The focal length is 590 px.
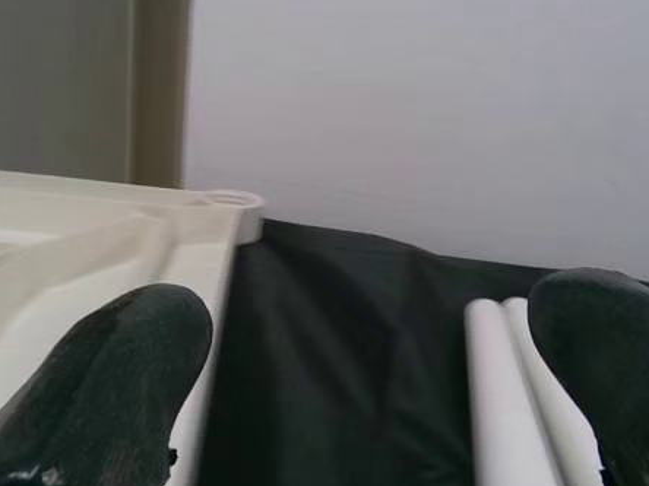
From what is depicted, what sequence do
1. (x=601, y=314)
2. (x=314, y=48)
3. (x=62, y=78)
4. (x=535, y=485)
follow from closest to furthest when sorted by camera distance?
(x=601, y=314) → (x=535, y=485) → (x=314, y=48) → (x=62, y=78)

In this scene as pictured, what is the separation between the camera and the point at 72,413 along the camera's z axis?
6.1 cm

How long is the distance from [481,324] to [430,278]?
9.7 centimetres

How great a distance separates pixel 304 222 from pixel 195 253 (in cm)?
13.3

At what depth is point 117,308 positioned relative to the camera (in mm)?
83

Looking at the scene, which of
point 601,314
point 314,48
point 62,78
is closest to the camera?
point 601,314

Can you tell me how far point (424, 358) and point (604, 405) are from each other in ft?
0.81

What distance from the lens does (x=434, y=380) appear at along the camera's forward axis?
0.991 feet

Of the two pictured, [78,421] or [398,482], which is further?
[398,482]

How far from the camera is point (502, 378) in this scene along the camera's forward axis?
0.954ft

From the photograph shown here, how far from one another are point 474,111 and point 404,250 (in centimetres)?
12.6

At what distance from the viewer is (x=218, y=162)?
0.51m

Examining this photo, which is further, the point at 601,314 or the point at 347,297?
the point at 347,297

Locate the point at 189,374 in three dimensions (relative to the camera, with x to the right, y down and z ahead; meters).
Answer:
(-0.020, 0.019, 0.087)

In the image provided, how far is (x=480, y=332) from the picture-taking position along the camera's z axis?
34.4 cm

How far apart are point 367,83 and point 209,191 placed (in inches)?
6.41

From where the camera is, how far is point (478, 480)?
0.23 metres

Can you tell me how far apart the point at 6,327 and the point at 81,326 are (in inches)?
9.51

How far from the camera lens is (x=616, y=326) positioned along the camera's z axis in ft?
0.26

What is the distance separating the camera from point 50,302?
0.32 meters

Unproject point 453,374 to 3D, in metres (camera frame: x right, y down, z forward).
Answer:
(0.068, 0.069, 0.311)

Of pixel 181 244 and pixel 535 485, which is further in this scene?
pixel 181 244

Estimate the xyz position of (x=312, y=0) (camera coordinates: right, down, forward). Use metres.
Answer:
(-0.010, -0.195, 0.473)
